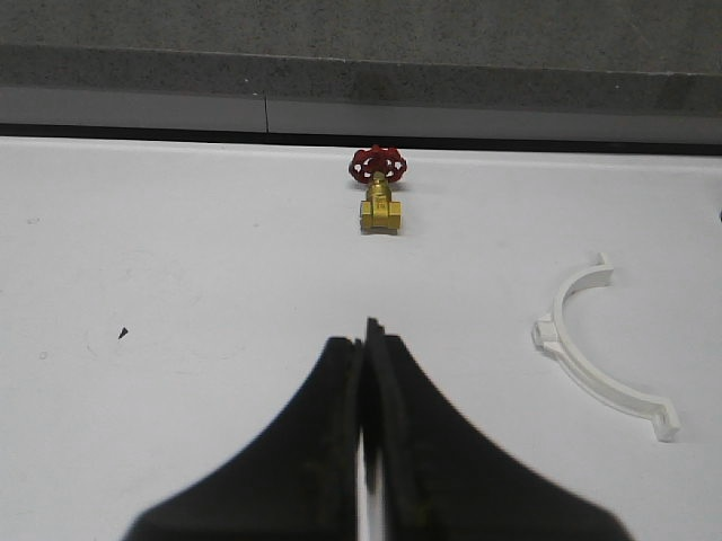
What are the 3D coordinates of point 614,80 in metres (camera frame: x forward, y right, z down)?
(0.505, 0.228, -0.149)

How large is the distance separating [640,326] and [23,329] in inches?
17.77

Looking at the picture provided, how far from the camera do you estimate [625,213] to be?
1.679 ft

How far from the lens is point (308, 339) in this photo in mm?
400

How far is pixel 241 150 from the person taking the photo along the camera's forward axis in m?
0.548

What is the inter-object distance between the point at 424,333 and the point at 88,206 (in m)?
0.308

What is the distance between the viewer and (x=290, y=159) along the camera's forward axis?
54.2cm

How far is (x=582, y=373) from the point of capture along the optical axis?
15.00 inches

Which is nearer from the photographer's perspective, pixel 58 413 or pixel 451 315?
pixel 58 413

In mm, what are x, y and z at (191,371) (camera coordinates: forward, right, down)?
(377, -116, 86)

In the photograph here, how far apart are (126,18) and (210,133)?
0.408ft

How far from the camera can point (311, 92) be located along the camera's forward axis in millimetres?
513

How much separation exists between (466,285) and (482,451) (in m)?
0.374

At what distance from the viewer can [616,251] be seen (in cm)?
47.8

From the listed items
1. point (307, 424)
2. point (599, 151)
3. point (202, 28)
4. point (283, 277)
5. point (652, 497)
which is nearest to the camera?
point (307, 424)

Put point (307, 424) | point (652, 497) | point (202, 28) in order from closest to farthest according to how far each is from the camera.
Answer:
point (307, 424), point (652, 497), point (202, 28)

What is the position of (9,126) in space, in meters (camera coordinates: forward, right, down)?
(0.543, -0.343, -0.116)

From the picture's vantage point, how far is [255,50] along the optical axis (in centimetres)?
49.1

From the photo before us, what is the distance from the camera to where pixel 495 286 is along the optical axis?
0.444m

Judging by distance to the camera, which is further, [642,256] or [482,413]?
[642,256]

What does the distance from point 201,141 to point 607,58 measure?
39.4cm

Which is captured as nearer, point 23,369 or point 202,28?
point 23,369

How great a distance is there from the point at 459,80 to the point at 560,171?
0.459 feet
